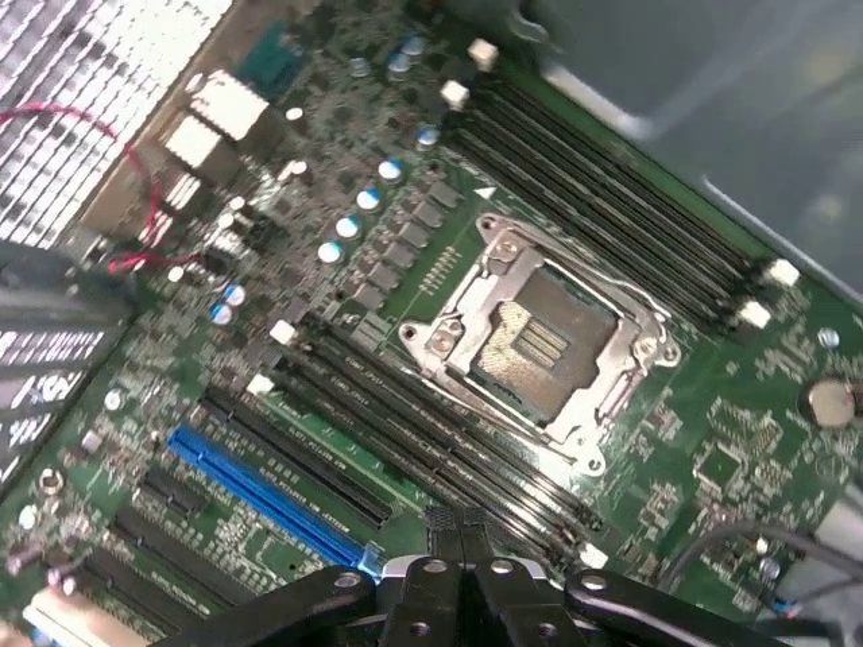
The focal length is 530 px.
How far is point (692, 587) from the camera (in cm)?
22.2
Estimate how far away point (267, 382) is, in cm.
20.1
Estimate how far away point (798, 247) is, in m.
0.217
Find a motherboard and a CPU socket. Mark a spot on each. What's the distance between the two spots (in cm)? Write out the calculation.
Motherboard: at (445, 297), depth ≈ 22.2 cm
CPU socket: at (544, 343), depth ≈ 22.1 cm
Offset across the image ≈ 4.5 cm
Depth offset = 22.2 − 22.1 = 0.1 cm
Straight-line distance = √(offset across the image² + depth offset²) = √(4.5² + 0.1²) = 4.5 cm
